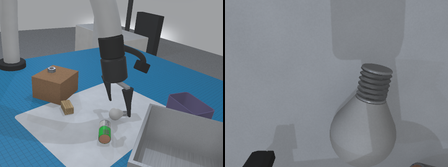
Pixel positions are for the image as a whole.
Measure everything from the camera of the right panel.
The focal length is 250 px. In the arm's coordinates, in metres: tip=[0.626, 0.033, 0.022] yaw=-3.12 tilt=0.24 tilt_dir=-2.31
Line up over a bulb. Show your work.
Bulb: at (365, 121)
Where the gripper would land: (386, 139)
Error right in the picture ≈ -0.009 m
Error up in the picture ≈ 0.008 m
Picture right, in the arm's axes = (cos(yaw), sin(yaw)) = (cos(-3.12), sin(-3.12)) = (-1.000, -0.022)
Picture up, in the arm's axes = (-sin(yaw), cos(yaw)) = (0.022, -1.000)
Move = error right × picture right + error up × picture up = -0.009 × (-1.000, -0.022) + 0.008 × (0.022, -1.000) = (0.009, -0.008) m
Goal = tip + move = (0.626, 0.033) + (0.009, -0.008) = (0.635, 0.025) m
Distance to move = √(0.009² + (-0.008)²) = 0.012 m
Lined up to begin with (within 0.02 m)? 0.012 < 0.02, so yes
